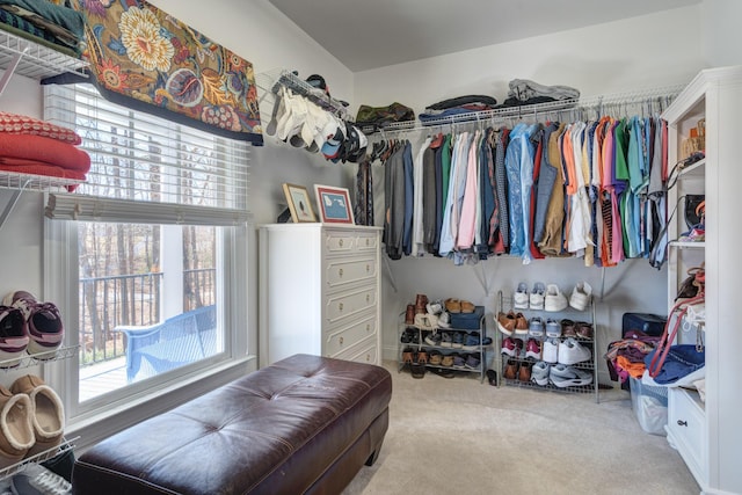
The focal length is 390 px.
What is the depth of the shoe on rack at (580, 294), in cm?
268.6
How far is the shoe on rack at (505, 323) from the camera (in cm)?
282.8
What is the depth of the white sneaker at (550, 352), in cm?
269.7
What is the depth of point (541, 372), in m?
2.734
